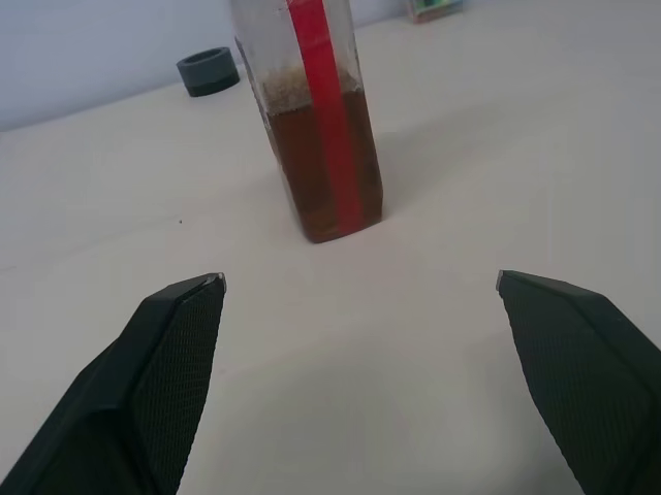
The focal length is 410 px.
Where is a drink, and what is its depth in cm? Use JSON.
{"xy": [319, 165], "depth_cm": 17.2}
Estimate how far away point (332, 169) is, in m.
0.174
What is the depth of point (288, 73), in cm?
15.1
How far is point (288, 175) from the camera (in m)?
0.176
